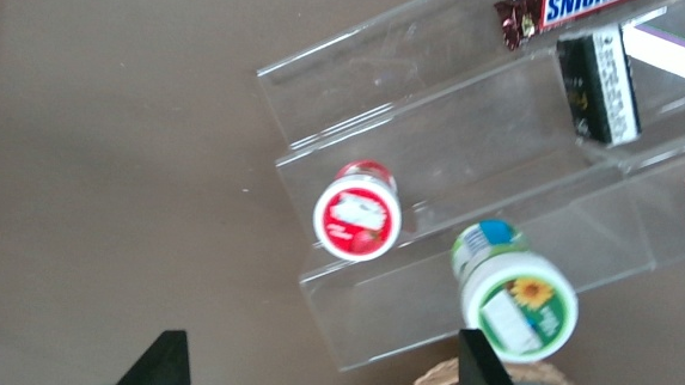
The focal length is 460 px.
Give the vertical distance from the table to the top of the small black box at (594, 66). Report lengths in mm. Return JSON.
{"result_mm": 143}
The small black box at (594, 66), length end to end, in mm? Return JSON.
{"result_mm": 74}
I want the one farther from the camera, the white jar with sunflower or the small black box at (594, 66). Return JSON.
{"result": "small black box"}
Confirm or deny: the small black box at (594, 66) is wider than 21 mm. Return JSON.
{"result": true}
